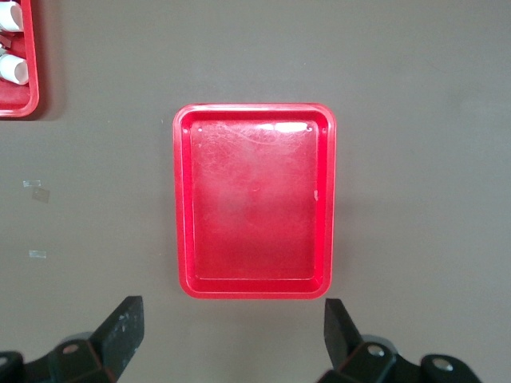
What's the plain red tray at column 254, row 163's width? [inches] I'd put it at 10.5 inches.
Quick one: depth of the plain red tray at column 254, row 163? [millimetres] It's 538 millimetres away.
